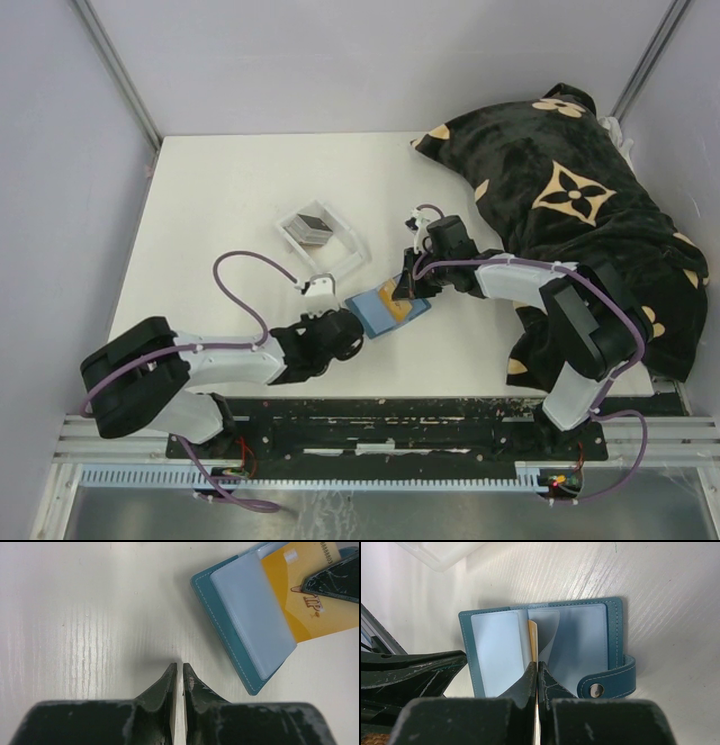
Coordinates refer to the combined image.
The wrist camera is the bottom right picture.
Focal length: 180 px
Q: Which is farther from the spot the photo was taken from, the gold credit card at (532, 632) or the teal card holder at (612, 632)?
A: The gold credit card.
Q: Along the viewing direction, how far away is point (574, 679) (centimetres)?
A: 16.3 cm.
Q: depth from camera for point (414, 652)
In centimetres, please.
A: 35.0 cm.
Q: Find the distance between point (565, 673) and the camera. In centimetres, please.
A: 16.6 cm.
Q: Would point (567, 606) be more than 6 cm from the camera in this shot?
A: Yes.
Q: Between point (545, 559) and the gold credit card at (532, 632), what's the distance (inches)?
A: 2.4 in.
